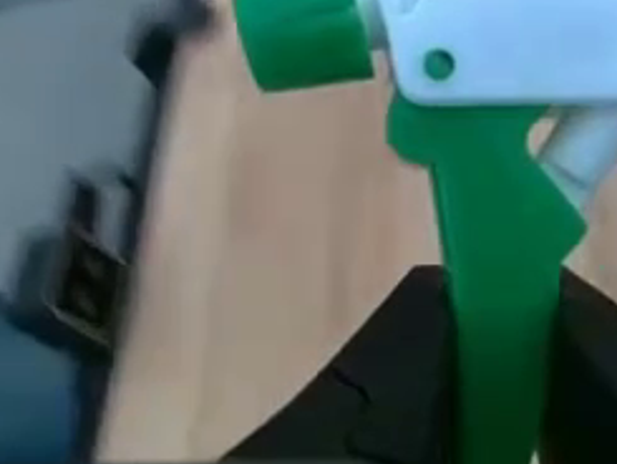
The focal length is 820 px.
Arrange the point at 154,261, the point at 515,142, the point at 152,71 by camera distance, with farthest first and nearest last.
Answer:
1. the point at 152,71
2. the point at 154,261
3. the point at 515,142

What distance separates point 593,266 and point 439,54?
252 mm

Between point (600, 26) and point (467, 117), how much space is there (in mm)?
19

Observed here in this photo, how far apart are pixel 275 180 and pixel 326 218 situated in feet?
0.132

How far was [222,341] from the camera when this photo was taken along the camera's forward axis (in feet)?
1.240

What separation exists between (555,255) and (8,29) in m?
2.300

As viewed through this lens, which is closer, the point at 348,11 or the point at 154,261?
the point at 348,11

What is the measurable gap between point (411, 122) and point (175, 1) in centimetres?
46.1

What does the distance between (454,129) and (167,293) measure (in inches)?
13.05

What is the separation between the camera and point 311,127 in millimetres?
418

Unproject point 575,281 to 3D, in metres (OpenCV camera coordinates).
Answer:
(0.032, 0.006, 0.095)

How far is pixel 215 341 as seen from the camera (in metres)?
0.380

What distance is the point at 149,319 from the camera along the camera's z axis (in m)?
0.404

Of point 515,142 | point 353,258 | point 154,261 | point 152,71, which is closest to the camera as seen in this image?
point 515,142

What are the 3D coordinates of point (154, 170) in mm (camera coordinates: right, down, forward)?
(-82, -35, 453)

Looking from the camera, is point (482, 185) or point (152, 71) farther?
point (152, 71)

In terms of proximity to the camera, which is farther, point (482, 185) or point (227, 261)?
point (227, 261)

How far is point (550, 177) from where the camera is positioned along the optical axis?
0.304 feet

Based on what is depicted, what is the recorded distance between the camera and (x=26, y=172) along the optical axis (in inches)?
72.52

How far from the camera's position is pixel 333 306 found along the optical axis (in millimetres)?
361

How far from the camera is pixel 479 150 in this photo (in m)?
0.088

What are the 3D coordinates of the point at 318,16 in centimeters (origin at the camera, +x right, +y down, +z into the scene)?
(0.1, -2.5, 9.3)

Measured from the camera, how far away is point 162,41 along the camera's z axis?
1.653 feet
